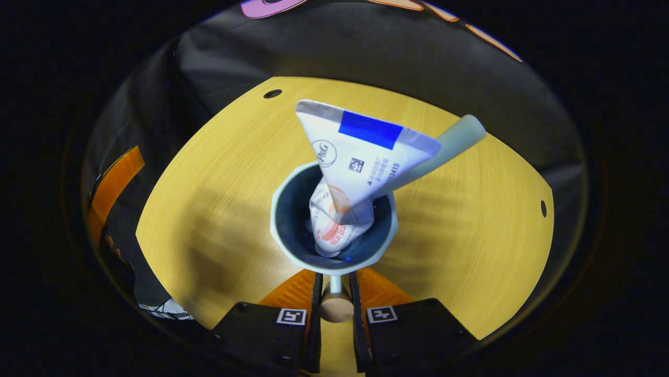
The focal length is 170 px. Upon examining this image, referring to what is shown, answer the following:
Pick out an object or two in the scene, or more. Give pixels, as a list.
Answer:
- cup (334, 264)

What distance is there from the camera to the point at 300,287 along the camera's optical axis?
0.308 feet

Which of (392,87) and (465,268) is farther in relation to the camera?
(392,87)

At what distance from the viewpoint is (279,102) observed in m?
0.32

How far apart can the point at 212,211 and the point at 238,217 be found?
0.06m

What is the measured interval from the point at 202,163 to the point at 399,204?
372 millimetres

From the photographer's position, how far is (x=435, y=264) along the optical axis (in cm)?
16.7

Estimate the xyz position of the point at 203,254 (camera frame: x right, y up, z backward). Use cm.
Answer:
(-20.9, -11.0, -18.5)

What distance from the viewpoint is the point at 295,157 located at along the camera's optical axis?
244 millimetres

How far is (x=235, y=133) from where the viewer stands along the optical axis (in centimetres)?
28.6

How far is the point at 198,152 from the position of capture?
275 millimetres

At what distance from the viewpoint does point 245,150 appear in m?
0.26

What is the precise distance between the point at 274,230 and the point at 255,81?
62.7 cm

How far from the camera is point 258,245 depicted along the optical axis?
0.624ft

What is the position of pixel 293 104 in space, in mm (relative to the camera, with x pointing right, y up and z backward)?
(-90, 220, -312)

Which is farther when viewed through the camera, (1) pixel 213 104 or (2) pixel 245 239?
(1) pixel 213 104

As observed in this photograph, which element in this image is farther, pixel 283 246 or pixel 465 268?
pixel 465 268

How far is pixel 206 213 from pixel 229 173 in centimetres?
8.8
